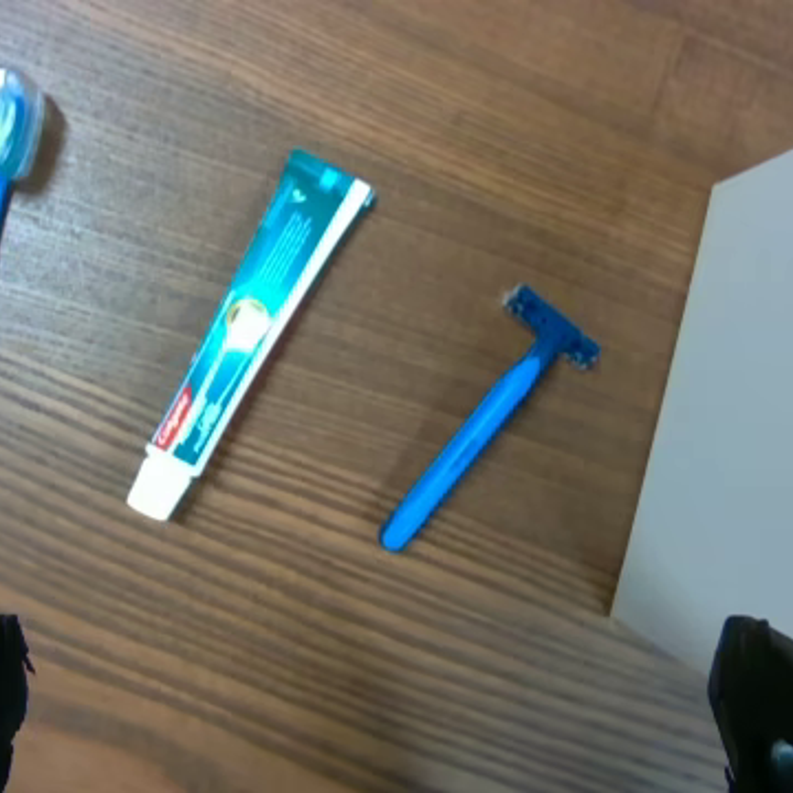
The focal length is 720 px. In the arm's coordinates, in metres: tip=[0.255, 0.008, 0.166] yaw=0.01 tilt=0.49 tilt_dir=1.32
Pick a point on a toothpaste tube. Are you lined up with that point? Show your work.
Toothpaste tube: pixel (320, 199)
Going straight down, the gripper lands at: (307, 494)
Offset right in the picture ≈ 0.003 m
Offset up in the picture ≈ 0.110 m
Picture right, in the arm's axes = (cos(yaw), sin(yaw)) = (cos(0.01), sin(0.01)) = (1.000, 0.010)
Picture up, in the arm's axes = (-sin(yaw), cos(yaw)) = (-0.010, 1.000)
Move = offset right × picture right + offset up × picture up = 0.003 × (1.000, 0.010) + 0.110 × (-0.010, 1.000) = (0.002, 0.110) m
New position = tip + move = (0.255, 0.008) + (0.002, 0.110) = (0.257, 0.118) m
Length of the move = √(0.002² + 0.110²) = 0.110 m
Lined up (within 0.02 m)? 0.110 ≥ 0.02, so no
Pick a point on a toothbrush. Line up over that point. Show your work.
Toothbrush: pixel (7, 117)
Going straight down, the gripper lands at: (307, 494)
Offset right in the picture ≈ -0.102 m
Offset up in the picture ≈ 0.128 m
Picture right, in the arm's axes = (cos(yaw), sin(yaw)) = (cos(0.01), sin(0.01)) = (1.000, 0.010)
Picture up, in the arm's axes = (-sin(yaw), cos(yaw)) = (-0.010, 1.000)
Move = offset right × picture right + offset up × picture up = -0.102 × (1.000, 0.010) + 0.128 × (-0.010, 1.000) = (-0.103, 0.127) m
New position = tip + move = (0.255, 0.008) + (-0.103, 0.127) = (0.152, 0.135) m
Length of the move = √((-0.103)² + 0.127²) = 0.164 m
Lined up before moving (within 0.02 m)? 0.164 ≥ 0.02, so no
